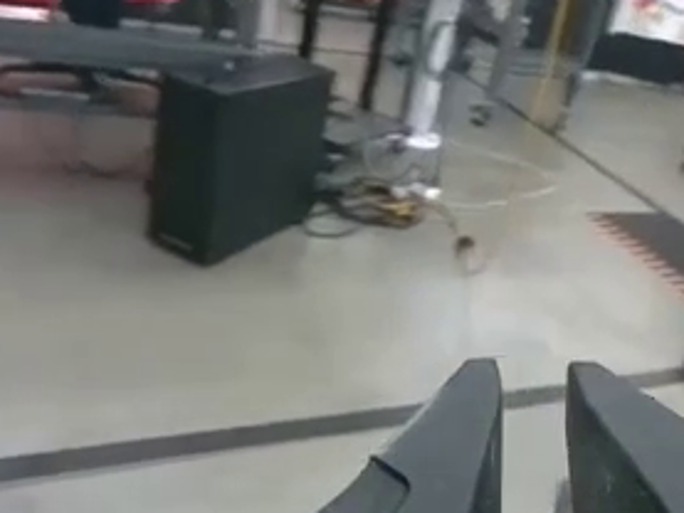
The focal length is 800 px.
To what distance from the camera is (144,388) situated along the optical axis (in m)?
1.990

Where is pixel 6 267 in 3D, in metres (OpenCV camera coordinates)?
(-0.916, 0.031, 2.377)

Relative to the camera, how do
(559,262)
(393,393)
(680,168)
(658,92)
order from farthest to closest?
(658,92)
(680,168)
(559,262)
(393,393)

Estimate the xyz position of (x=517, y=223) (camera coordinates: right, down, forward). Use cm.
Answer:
(73.8, -13.9, 328.3)

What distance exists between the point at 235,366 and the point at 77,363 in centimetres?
37.2

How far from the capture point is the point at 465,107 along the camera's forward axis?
460.6 cm

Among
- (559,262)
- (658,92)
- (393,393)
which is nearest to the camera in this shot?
(393,393)

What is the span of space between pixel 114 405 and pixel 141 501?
0.311m

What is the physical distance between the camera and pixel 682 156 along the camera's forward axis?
14.756 feet

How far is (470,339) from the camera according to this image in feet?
7.995

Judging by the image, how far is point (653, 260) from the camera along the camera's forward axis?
316.1cm

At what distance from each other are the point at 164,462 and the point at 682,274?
2.219 metres

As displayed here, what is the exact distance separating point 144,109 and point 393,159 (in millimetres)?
1095

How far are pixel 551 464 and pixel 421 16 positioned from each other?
2340 millimetres

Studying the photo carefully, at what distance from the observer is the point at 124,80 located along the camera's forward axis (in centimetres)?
312.1

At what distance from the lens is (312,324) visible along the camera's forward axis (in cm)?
237.2

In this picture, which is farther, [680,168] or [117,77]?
[680,168]

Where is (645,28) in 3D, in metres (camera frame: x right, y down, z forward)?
(2.208, -1.665, 5.550)

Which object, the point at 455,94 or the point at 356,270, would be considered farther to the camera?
the point at 455,94

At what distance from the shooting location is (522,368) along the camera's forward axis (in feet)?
7.617

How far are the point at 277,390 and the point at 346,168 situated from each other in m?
1.548

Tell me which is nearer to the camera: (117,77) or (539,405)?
(539,405)

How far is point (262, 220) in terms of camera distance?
2.741 metres
